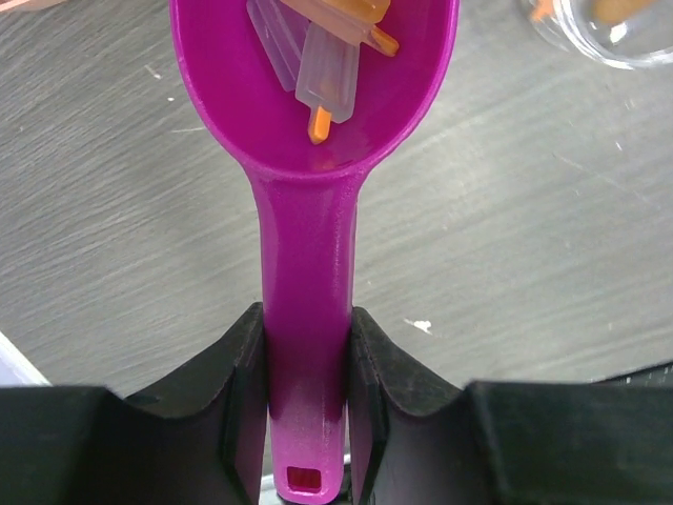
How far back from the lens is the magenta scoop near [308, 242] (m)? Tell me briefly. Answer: The z-distance from the camera to the magenta scoop near [308, 242] is 0.105 m.
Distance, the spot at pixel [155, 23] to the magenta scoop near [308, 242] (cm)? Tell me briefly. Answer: Between the spot at pixel [155, 23] and the magenta scoop near [308, 242], the distance is 21.6 cm.
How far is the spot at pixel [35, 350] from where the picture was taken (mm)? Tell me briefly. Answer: From the lens, the spot at pixel [35, 350] is about 372 mm away.
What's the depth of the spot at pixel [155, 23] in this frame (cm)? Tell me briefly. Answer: The camera sees the spot at pixel [155, 23] at a depth of 25.1 cm.
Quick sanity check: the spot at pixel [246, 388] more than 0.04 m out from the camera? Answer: Yes.
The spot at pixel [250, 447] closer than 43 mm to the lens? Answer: No.
